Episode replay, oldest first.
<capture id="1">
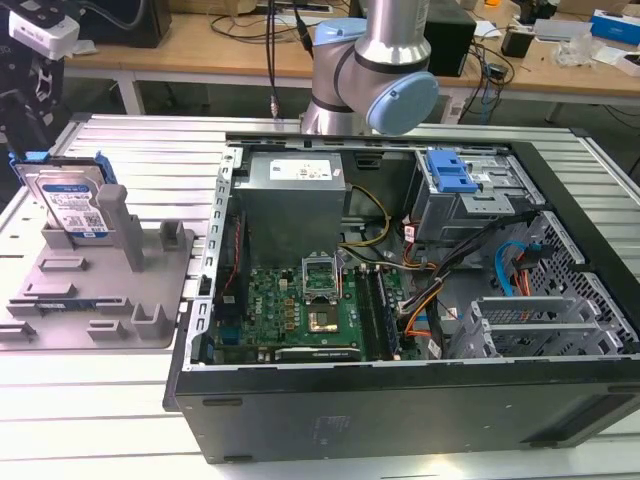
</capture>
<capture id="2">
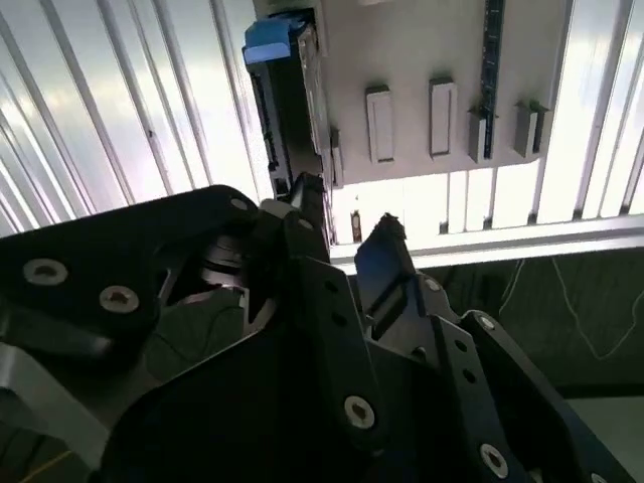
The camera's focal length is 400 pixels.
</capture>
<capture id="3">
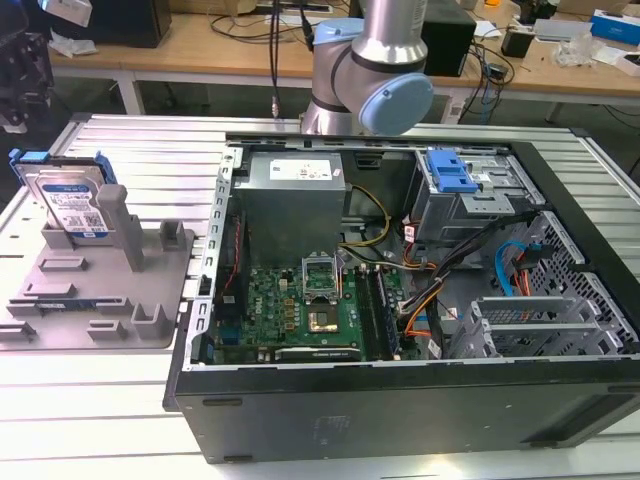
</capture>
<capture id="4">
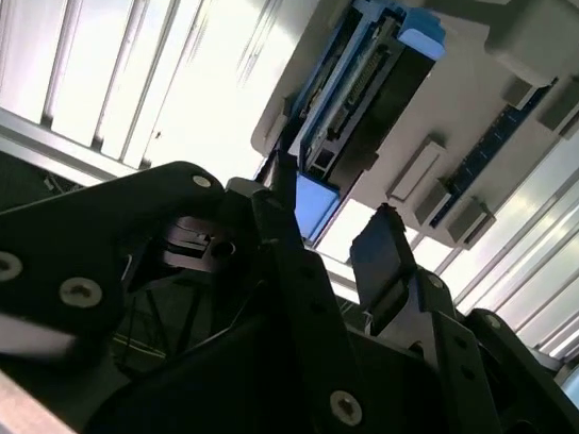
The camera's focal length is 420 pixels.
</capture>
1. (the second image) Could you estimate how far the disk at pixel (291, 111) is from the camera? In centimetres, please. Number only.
16.2
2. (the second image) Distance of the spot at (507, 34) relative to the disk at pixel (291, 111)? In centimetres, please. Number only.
20.4
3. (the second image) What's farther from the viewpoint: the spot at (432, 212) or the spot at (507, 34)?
spot at (432, 212)
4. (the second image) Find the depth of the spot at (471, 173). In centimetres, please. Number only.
34.0
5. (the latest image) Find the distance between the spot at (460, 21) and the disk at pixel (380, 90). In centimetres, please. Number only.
9.1
